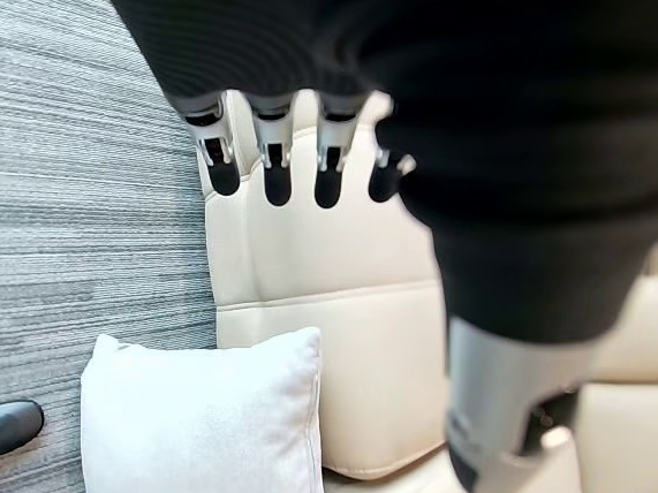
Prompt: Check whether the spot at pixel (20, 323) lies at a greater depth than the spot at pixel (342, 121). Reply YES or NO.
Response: YES

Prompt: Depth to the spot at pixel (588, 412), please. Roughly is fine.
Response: 72 cm

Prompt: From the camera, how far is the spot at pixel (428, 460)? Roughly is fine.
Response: 41 cm

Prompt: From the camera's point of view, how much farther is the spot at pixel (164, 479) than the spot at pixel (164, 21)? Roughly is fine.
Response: 30 cm

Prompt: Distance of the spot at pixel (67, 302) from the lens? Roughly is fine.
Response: 55 cm

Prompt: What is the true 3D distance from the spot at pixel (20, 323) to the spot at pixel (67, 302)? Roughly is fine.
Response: 6 cm

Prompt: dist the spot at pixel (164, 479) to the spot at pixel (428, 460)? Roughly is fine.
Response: 29 cm

